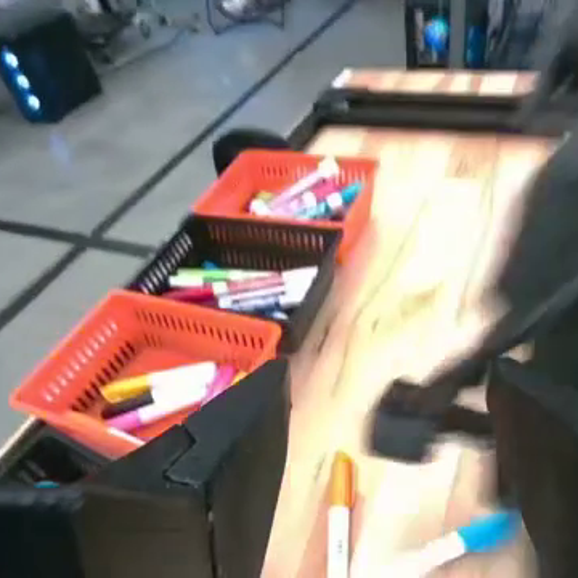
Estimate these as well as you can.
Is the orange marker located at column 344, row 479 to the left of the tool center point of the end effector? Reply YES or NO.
YES
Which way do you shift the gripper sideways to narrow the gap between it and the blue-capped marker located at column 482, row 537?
right
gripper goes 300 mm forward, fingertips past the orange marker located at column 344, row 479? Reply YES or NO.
YES
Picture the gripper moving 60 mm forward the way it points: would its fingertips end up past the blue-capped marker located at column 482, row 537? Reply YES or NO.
NO
